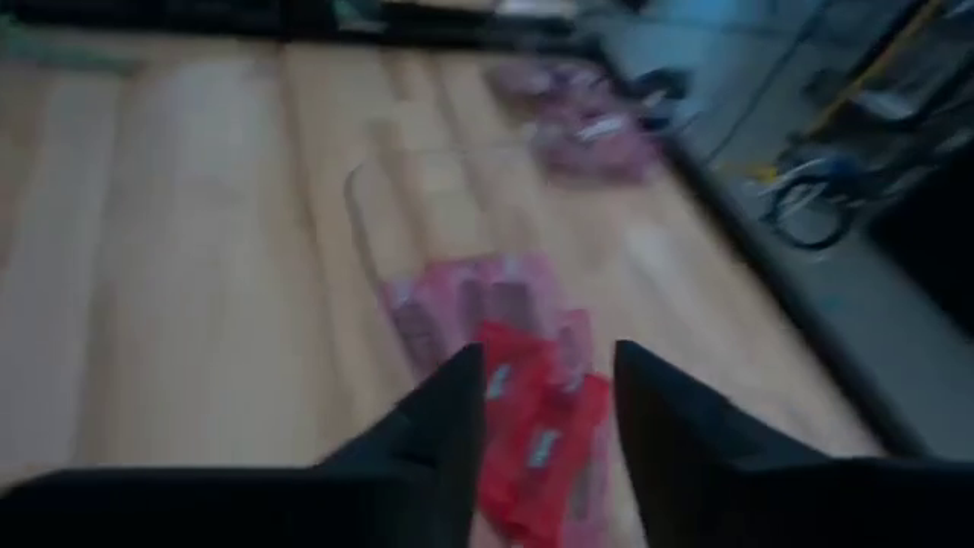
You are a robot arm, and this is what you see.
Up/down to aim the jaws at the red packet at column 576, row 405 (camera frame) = down
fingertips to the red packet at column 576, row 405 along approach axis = 17.2 cm
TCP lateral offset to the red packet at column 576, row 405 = right 4.3 cm
